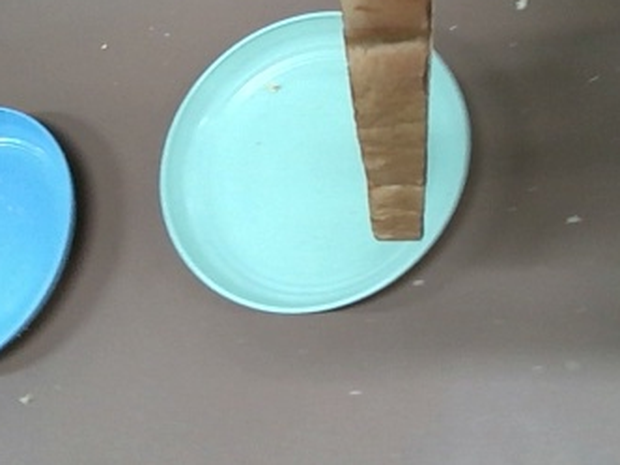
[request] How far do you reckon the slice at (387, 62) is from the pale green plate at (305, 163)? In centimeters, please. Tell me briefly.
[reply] approx 32.1 centimetres
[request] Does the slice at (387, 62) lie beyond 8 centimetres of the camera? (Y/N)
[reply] Y
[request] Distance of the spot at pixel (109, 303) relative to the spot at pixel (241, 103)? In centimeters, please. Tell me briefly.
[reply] About 16.0 centimetres.
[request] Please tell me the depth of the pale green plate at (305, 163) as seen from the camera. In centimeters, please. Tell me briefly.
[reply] Roughly 46.3 centimetres from the viewpoint.
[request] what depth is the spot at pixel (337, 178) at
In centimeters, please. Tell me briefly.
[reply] The camera is 45.2 centimetres from the spot at pixel (337, 178).
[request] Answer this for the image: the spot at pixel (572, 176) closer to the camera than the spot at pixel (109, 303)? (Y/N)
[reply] Y
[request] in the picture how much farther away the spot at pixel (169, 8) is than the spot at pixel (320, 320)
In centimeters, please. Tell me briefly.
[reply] It's 11.0 centimetres farther away.
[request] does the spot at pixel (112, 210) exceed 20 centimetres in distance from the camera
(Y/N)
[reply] Y
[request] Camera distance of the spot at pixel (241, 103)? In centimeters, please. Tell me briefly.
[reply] The spot at pixel (241, 103) sits about 49.2 centimetres away.
